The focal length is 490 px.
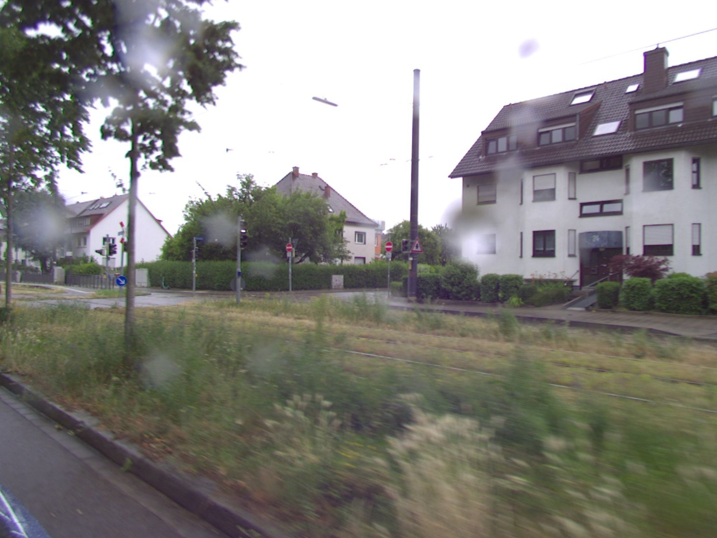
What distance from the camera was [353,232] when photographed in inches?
2206

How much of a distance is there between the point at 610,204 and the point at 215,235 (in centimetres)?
2673

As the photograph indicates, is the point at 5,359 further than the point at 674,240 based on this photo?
No

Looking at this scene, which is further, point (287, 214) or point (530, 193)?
point (287, 214)

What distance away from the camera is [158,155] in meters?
5.63

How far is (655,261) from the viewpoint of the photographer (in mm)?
18624

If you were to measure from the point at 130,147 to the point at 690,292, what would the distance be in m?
17.4

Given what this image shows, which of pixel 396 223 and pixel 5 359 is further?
pixel 396 223

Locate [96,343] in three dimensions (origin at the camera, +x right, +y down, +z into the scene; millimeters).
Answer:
(-4126, 1141, 8117)

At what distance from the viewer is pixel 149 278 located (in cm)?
4464

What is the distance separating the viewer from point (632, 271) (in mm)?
18962

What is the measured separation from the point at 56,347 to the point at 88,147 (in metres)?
6.78

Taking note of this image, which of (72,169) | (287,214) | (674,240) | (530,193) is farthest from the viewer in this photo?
(287,214)

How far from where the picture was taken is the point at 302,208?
119 ft

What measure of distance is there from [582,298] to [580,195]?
575 cm

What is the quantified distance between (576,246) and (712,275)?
7729mm

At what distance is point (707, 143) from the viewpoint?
19.5m

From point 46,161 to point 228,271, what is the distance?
24.4 m

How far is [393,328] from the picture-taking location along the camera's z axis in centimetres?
1294

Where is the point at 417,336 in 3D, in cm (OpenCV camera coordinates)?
(134, 147, 1097)

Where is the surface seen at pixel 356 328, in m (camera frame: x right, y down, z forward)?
(-0.05, 1.49, 12.80)

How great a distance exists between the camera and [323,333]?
1173 cm

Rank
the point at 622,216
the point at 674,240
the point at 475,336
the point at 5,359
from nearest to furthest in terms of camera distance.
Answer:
the point at 5,359
the point at 475,336
the point at 674,240
the point at 622,216
